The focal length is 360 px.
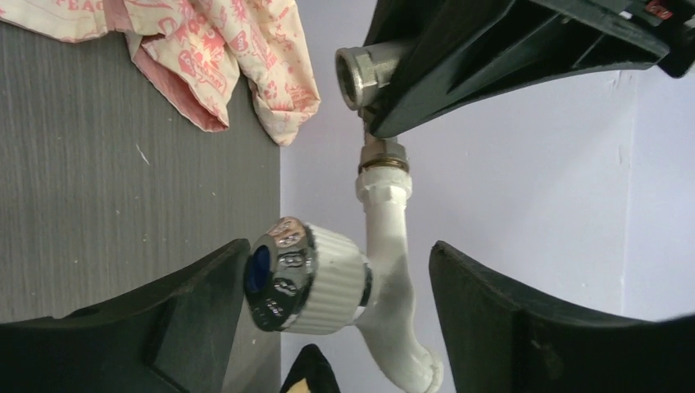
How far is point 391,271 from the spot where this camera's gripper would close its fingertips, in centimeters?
2.6

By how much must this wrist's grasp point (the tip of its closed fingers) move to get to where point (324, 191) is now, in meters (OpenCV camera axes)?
(-0.032, -0.035, 0.514)

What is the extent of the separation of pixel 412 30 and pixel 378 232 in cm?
8.9

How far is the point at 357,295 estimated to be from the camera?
0.12m

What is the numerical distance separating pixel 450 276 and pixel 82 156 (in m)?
0.30

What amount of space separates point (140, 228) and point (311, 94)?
0.38m

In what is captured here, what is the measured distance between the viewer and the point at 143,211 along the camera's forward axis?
0.34 metres

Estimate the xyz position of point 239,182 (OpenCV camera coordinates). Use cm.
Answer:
(-15.1, -2.6, 51.8)

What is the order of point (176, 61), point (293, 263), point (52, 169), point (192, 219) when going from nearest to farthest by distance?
point (293, 263) < point (52, 169) < point (176, 61) < point (192, 219)

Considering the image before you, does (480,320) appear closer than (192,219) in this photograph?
Yes

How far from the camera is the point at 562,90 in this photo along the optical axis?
0.57 meters

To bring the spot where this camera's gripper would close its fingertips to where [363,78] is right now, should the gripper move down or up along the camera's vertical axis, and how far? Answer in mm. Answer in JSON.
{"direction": "up", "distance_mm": 66}

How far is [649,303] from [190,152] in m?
0.71

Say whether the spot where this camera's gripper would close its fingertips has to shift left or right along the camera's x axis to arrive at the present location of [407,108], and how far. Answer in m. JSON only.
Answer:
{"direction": "right", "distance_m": 0.029}

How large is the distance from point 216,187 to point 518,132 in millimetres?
481

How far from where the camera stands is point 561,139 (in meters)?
0.57

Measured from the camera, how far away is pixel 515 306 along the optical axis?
0.07 metres

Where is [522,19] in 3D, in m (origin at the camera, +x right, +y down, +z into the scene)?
(0.058, -0.059, 0.114)

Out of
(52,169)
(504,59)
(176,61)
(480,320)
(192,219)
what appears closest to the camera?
(480,320)

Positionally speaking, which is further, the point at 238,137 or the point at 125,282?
the point at 238,137

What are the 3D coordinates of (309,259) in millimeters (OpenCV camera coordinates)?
(-10, 18, 110)

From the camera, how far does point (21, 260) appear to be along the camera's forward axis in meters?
0.24

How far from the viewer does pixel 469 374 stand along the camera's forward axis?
0.321 feet

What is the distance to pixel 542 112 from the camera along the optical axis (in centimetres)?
57.3

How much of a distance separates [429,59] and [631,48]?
0.09 meters

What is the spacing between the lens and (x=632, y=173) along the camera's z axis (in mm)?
552
